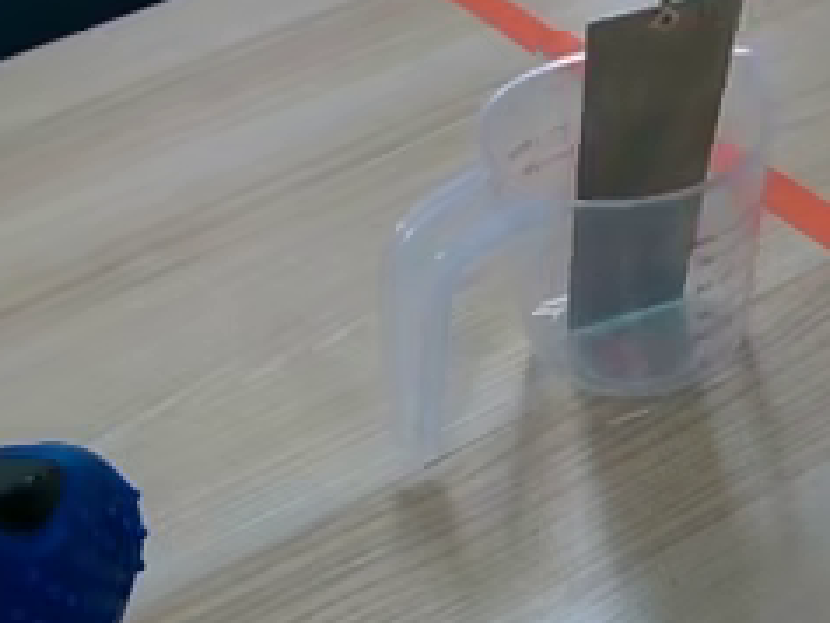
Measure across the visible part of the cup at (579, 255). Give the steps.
True span ≈ 11.1 cm
Endpoints: (391, 263), (755, 248)
Apparent span = √((755 − 391)² + (263 − 248)²) = 364 px
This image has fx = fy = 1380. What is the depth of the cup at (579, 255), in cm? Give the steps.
Distance = focal length × true span / apparent span = 1380 × 11.1 / 364 = 42.1 cm
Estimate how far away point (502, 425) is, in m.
0.45
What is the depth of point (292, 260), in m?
0.53
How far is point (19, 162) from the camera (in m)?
0.61
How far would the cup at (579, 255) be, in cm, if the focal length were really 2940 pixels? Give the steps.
Distance = focal length × true span / apparent span = 2940 × 11.1 / 364 = 89.7 cm
